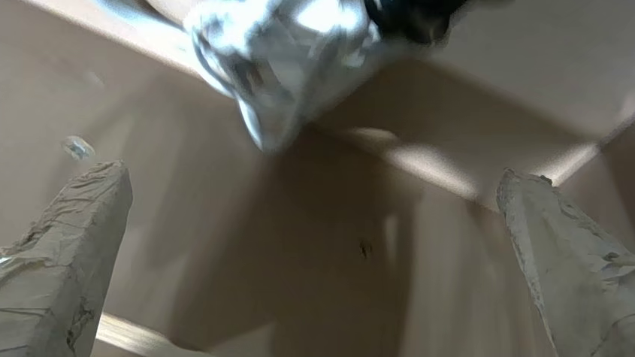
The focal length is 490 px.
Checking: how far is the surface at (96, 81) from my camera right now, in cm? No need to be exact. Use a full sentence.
From the lens, the surface at (96, 81) is about 19 cm away.
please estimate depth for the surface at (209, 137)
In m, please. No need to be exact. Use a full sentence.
The surface at (209, 137) lies at roughly 0.22 m from the camera.
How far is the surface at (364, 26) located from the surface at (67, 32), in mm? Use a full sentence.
A string stretched from the surface at (364, 26) to the surface at (67, 32) would measure 144 mm.
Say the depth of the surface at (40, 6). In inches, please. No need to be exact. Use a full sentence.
From the lens, the surface at (40, 6) is about 8 in away.
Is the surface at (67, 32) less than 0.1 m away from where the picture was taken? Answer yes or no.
No
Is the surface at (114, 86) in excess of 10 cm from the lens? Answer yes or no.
Yes
